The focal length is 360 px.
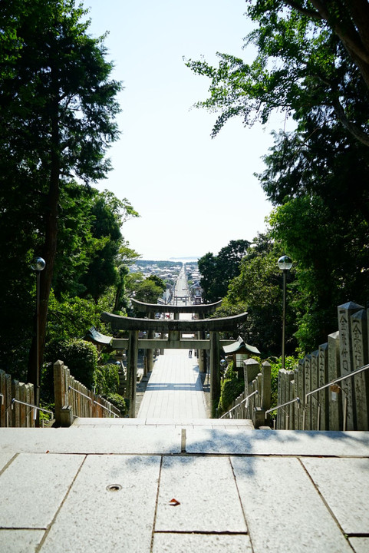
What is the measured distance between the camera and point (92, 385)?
12117mm

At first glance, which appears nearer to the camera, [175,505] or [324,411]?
[175,505]

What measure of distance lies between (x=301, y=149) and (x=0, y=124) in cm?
938

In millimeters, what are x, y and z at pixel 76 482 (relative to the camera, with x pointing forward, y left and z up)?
(2596, 770, -1466)

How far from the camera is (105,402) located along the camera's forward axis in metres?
11.6

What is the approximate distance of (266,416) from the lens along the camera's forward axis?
6.86 m

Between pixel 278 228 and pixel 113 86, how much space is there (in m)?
7.36

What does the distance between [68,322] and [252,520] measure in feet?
41.2

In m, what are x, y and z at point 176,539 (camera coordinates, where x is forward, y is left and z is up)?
(1.99, 0.04, -1.44)

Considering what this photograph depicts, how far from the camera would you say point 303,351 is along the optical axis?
11688 mm

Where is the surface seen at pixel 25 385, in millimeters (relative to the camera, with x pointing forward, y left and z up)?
(5859, 2551, -1756)

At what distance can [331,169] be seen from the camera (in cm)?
1139

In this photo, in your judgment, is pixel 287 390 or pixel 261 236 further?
pixel 261 236

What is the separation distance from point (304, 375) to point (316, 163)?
351 inches

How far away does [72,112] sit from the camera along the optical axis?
11.9m

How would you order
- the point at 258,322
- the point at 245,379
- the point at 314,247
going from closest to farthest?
the point at 245,379 → the point at 314,247 → the point at 258,322

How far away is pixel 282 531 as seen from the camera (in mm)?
2066

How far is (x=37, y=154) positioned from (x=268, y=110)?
23.8ft

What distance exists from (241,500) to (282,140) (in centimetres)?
1265

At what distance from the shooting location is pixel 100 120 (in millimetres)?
12383

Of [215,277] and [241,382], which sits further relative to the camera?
[215,277]

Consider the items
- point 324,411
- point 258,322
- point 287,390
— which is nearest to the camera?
point 324,411

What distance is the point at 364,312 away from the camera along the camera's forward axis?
12.0 feet
